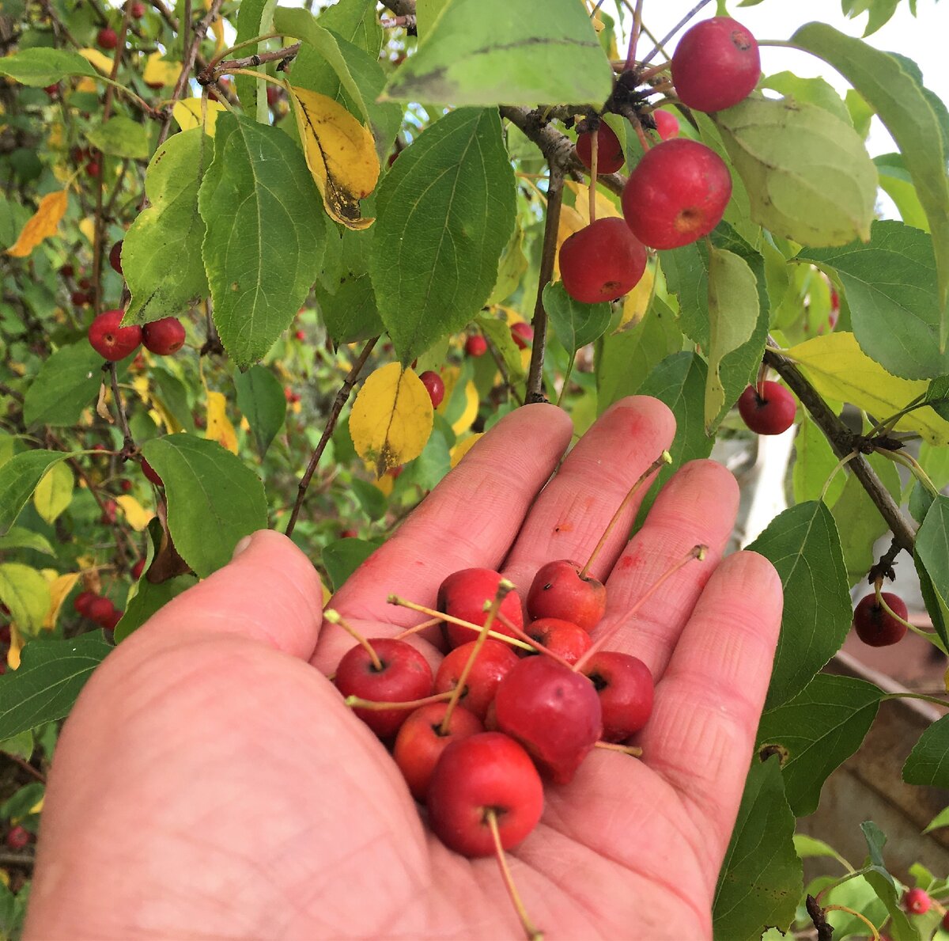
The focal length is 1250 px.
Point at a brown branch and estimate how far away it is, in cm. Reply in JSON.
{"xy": [542, 283], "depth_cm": 34.6}
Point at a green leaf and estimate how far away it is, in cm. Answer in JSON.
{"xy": [440, 228], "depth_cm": 31.6}
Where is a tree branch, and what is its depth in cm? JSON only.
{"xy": [844, 447], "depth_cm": 36.4}
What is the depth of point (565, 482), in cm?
39.5
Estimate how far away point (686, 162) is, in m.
0.265
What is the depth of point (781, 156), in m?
0.255
